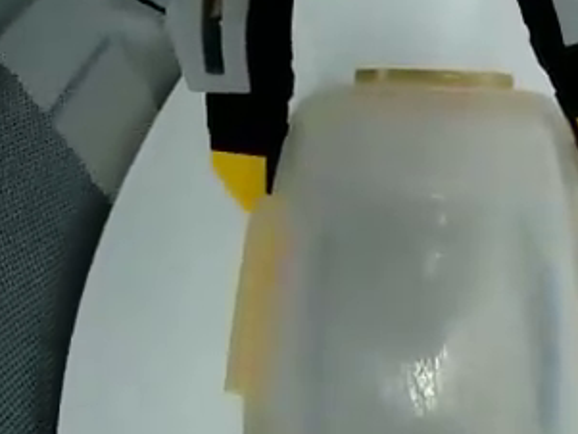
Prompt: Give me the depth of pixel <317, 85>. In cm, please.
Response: About 26.7 centimetres

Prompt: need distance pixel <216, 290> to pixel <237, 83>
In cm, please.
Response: About 11.9 centimetres

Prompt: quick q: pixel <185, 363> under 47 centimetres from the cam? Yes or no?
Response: Yes

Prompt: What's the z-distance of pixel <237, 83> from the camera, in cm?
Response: About 11.8 centimetres

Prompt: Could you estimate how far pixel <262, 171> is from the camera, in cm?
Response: About 14.0 centimetres

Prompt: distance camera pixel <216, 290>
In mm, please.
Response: About 208 millimetres

